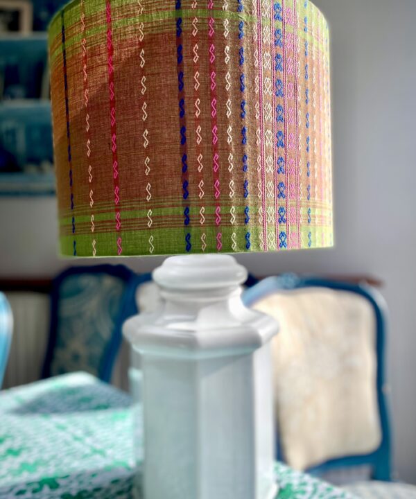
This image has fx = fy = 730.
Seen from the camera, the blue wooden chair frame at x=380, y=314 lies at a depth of 196 centimetres.
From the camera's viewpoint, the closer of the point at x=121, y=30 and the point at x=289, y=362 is the point at x=121, y=30.
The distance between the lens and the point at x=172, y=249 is 113 centimetres.
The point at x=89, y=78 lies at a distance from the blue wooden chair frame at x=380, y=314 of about 112 centimetres.
